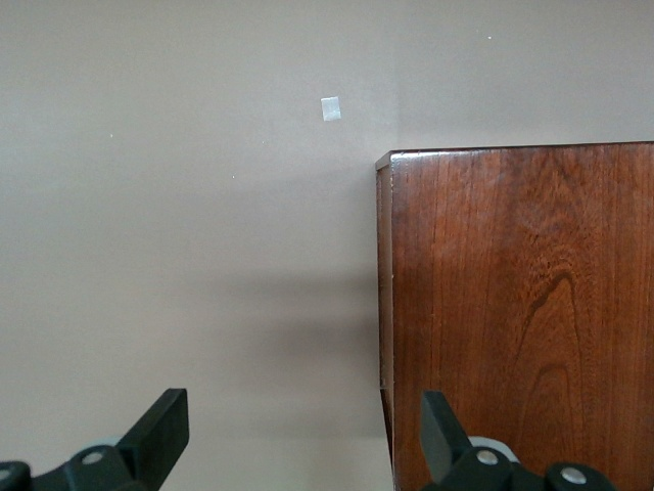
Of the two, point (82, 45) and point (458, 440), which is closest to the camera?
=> Point (458, 440)
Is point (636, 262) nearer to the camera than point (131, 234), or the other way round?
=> Point (636, 262)
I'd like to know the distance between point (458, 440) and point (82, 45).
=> 65.4 cm
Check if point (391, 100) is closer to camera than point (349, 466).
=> Yes
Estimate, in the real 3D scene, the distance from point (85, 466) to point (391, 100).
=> 52.2 cm
